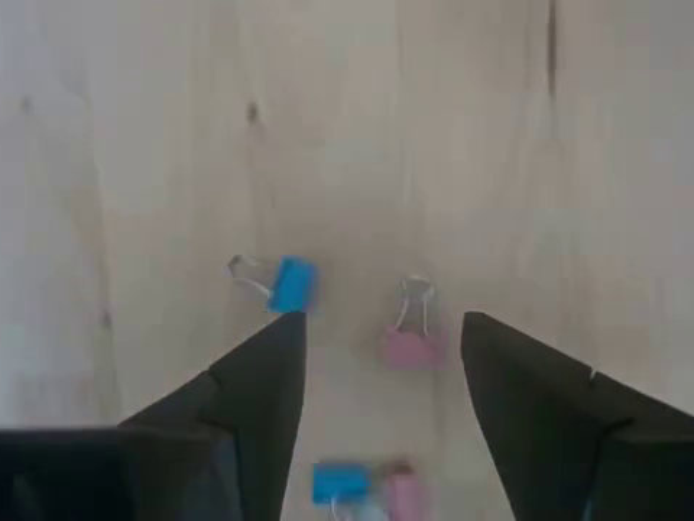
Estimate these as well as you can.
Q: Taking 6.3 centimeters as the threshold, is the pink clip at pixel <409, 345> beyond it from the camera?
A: Yep.
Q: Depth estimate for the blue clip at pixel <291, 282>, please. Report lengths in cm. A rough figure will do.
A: Roughly 13 centimeters from the viewpoint.
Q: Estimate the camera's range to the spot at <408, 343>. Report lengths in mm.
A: Close to 133 millimeters.
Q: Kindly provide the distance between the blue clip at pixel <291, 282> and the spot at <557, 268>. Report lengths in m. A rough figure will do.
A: Just about 0.08 meters.
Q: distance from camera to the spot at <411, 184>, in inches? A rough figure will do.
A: Around 5 inches.
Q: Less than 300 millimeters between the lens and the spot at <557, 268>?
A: Yep.
